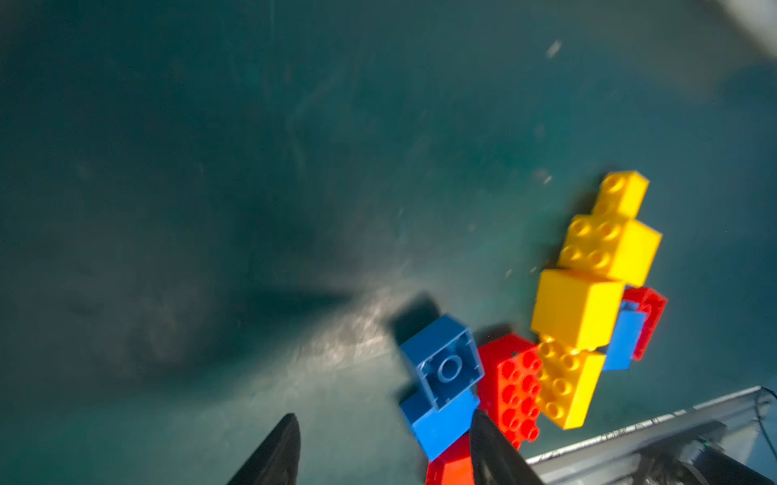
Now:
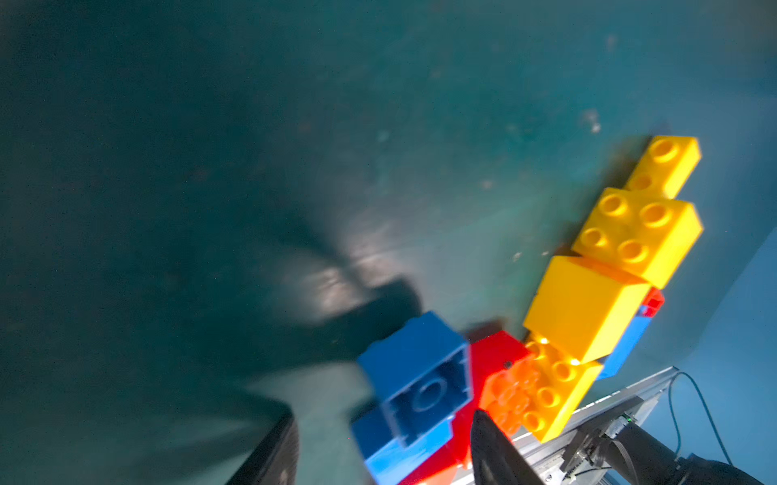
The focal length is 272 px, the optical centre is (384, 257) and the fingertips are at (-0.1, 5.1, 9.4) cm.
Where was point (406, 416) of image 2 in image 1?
[434, 384]
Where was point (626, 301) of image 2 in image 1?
[602, 296]
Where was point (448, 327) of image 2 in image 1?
[459, 320]
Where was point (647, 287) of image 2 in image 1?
[621, 285]
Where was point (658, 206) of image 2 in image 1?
[609, 223]
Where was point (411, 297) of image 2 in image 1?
[433, 306]
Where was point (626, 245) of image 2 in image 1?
[592, 255]
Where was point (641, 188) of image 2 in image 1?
[600, 212]
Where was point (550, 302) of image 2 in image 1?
[545, 306]
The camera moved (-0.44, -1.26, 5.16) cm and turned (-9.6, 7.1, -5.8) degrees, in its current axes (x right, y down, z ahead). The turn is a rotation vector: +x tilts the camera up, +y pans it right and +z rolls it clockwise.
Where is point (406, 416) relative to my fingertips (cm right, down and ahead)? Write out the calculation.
Same point in image 1: (434, 384)
Lens distortion: small
Corrected for the turn = (434, 384) rotated by (9.6, -7.1, 5.8) degrees = (388, 333)
Shift in y = 333 - 416 = -83 px
Pixels from centre = 333 - 257 = 76 px
Depth = (focal length · move down - pixels from centre · move ahead) / shift = (272 · (-1.26) - 76 · 5.16) / (-83) = (-342.72 - 392.16) / (-83) = -734.88 / (-83) = 8.9 cm
Right of the camera ≈ 0.7 cm
Down from the camera ≈ 4.8 cm
Offset = (right, down, depth) - fingertips = (0.7, 4.8, 8.9) - (-0.1, 5.1, 9.4) = (0.8, -0.3, -0.5) cm
Is that point where the fingertips would close? yes
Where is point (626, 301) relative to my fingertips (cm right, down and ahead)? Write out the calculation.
Same point in image 1: (602, 296)
Lens distortion: small
Corrected for the turn = (602, 296) rotated by (9.6, -7.1, 5.8) degrees = (546, 267)
Shift in x = 546 - 626 = -80 px
Pixels from centre = 546 - 384 = 162 px
Depth = (focal length · move right - pixels from centre · move ahead) / shift = (272 · (-0.44) - 162 · 5.16) / (-80) = (-119.68 - 835.92) / (-80) = -955.6 / (-80) = 11.9 cm
Right of the camera = (x - centre x) · depth / focal length = (626 - 384) · 11.9 / 272 = 10.6 cm
Down from the camera = (y - centre y) · depth / focal length = (301 - 257) · 11.9 / 272 = 1.9 cm
Offset = (right, down, depth) - fingertips = (10.6, 1.9, 11.9) - (-0.1, 5.1, 9.4) = (10.7, -3.2, 2.5) cm
Is that point where the fingertips would close? no
